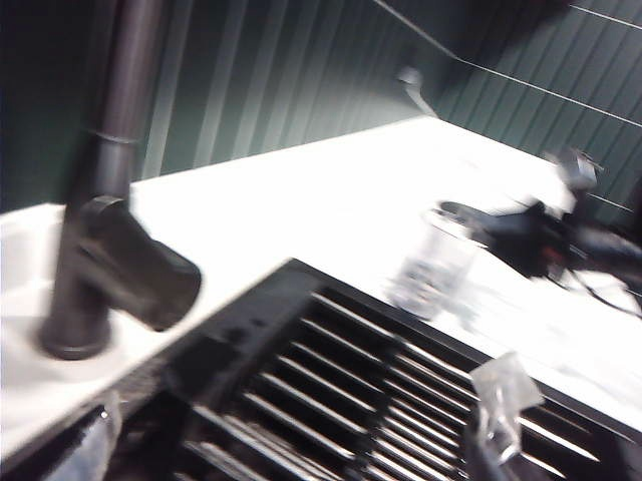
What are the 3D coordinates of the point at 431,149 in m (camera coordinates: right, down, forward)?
(0.326, -0.294, 1.456)

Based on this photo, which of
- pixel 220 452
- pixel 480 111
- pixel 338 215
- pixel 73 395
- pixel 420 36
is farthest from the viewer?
pixel 480 111

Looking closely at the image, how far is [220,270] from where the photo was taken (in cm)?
43.5

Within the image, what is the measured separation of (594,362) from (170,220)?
1.642 feet

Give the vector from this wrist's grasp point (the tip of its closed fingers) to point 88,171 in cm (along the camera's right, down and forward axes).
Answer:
(-11.8, -7.5, 14.7)

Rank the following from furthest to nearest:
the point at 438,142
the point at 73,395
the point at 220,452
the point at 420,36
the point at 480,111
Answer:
1. the point at 480,111
2. the point at 438,142
3. the point at 420,36
4. the point at 220,452
5. the point at 73,395

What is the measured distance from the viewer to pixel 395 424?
422 mm

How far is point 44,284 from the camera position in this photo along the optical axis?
0.333 m

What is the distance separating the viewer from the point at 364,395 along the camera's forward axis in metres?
0.443

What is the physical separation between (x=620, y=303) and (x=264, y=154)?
61.7cm

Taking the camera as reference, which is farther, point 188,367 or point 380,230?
point 380,230

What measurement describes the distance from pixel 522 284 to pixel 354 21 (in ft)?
1.550

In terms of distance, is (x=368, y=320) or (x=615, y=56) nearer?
(x=368, y=320)

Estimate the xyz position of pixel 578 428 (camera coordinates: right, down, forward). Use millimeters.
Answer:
(222, 167, 408)

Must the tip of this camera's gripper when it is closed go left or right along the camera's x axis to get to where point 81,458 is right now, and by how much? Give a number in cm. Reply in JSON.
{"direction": "left", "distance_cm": 3.5}

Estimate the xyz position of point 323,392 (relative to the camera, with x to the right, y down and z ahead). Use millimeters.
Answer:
(-6, 143, 433)

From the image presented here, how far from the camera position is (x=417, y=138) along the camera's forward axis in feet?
4.882

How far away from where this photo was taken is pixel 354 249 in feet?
1.933

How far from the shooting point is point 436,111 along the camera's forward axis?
1.920 m

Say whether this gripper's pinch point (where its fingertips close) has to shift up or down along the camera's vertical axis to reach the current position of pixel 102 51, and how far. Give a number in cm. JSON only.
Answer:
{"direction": "up", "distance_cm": 13.2}

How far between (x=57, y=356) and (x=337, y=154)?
698 millimetres

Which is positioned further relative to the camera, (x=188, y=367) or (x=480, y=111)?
(x=480, y=111)

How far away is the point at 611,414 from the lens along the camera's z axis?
1.464 ft

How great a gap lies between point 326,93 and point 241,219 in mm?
296

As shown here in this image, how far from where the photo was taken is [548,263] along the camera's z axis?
1.533 feet

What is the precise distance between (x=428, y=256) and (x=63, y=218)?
0.334 meters

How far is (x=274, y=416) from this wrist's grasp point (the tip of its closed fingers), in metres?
0.319
